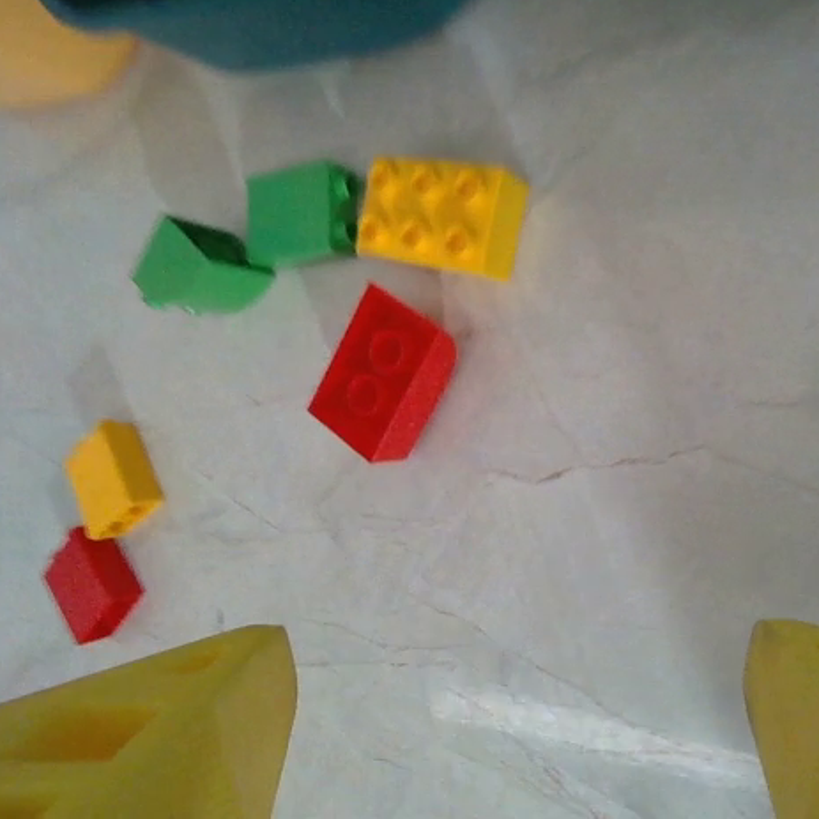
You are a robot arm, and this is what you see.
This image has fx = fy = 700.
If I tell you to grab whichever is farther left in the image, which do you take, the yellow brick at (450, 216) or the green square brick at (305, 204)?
the green square brick
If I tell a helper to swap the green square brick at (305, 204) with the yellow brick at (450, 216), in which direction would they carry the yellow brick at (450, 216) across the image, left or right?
left
